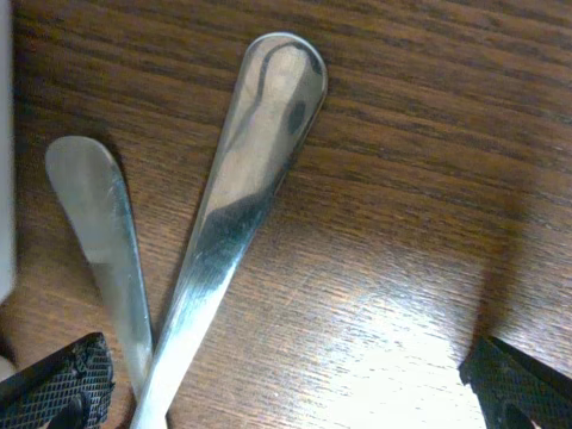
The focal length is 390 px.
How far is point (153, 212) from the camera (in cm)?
9.6
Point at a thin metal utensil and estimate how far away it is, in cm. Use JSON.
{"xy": [80, 162], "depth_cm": 9.3}
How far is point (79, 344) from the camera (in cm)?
8.3
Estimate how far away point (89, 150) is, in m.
0.092
